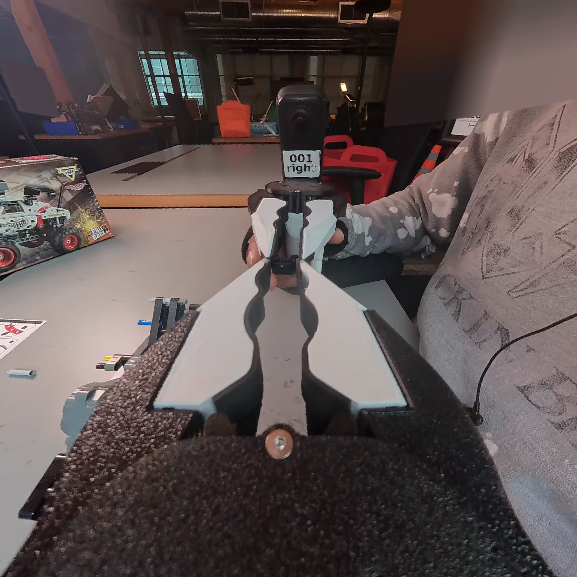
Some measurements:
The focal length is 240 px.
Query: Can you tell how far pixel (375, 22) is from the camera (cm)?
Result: 416.5 cm
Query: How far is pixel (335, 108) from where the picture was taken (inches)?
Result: 185.3 in
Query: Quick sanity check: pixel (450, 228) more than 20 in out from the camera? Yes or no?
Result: no
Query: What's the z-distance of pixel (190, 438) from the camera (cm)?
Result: 5.7 cm
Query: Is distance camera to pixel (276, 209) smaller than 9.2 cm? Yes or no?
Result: no
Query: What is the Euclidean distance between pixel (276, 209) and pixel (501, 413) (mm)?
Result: 223 mm
